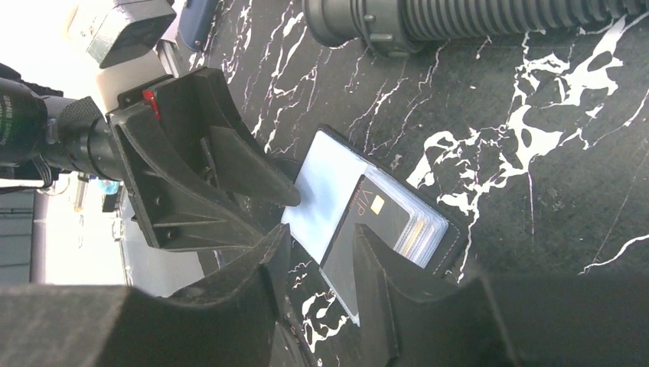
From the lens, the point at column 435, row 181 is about 20.8 cm away.
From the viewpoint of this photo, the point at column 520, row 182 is 17.1 cm away.
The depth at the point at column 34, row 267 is 201.1 cm.
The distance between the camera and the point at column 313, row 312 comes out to 29.2 cm.
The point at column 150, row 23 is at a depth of 18.6 cm.
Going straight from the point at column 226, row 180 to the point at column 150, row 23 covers 12.7 cm.
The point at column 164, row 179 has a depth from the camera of 21.8 cm.
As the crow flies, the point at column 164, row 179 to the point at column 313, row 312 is 16.7 cm.
